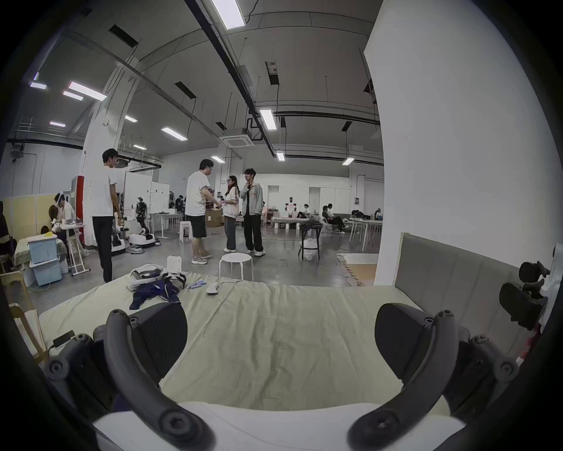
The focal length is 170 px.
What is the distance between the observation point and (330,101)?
526.9 cm

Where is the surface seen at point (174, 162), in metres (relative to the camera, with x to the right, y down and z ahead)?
(-7.237, -4.282, 9.207)

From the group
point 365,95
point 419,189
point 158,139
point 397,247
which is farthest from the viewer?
point 158,139

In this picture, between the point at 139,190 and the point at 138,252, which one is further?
the point at 139,190

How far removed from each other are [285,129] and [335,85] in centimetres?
421.0

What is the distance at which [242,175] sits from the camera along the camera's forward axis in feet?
29.87

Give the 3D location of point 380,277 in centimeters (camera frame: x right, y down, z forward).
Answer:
(94.6, 49.5, 137.6)

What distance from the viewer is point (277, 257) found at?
10.999 ft

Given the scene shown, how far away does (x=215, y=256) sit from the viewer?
10.361 feet

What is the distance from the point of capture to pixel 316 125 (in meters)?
7.52

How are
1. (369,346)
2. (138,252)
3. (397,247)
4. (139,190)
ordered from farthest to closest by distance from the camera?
(139,190) → (138,252) → (397,247) → (369,346)

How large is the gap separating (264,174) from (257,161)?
0.93 meters

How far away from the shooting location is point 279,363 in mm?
434

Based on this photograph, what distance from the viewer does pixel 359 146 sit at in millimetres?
8969

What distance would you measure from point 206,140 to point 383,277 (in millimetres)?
10830

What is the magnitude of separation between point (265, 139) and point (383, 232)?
6.04m

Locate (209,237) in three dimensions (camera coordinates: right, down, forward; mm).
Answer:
(-2235, 355, 4883)

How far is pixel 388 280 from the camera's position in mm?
1219

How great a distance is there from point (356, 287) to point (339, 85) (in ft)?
21.12

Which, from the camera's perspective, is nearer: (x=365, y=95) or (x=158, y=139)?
(x=365, y=95)

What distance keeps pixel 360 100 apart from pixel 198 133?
835.0cm

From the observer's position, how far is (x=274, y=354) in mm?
476

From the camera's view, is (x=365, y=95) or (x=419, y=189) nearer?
(x=419, y=189)
